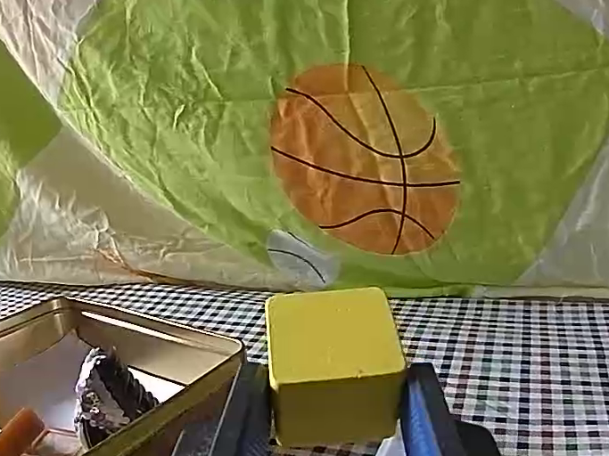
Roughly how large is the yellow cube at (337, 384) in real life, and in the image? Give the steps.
True size ≈ 3.6 cm
Edge pixels: (331, 291), (342, 444)
Size in the image = √((342 − 331)² + (444 − 291)²) = 153 px
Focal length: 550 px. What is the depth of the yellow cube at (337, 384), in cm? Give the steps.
Depth = focal length × true size ÷ size in the image = 550 × 3.6 ÷ 153 = 12.9 cm
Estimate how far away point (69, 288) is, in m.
0.561
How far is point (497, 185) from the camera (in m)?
0.425
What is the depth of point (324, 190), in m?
0.454
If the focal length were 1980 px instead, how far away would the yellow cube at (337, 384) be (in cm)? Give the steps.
Depth = focal length × true size ÷ size in the image = 1980 × 3.6 ÷ 153 = 46.6 cm
